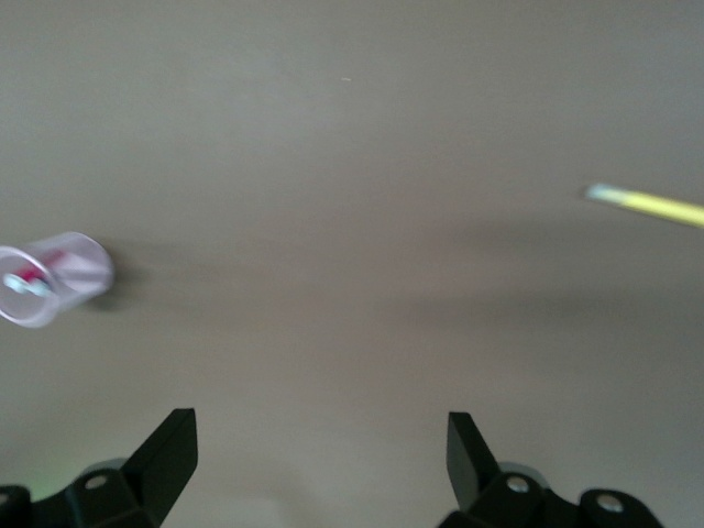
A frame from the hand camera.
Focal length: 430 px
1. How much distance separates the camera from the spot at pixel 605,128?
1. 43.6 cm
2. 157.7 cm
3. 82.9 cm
1
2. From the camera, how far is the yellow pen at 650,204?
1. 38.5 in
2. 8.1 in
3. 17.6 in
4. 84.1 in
3
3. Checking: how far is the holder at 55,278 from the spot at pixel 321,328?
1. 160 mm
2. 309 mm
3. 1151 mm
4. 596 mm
2
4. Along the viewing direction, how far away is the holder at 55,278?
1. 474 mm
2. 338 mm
1
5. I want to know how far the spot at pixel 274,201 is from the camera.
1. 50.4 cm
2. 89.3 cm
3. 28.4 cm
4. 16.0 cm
1
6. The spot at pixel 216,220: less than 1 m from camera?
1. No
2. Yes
2
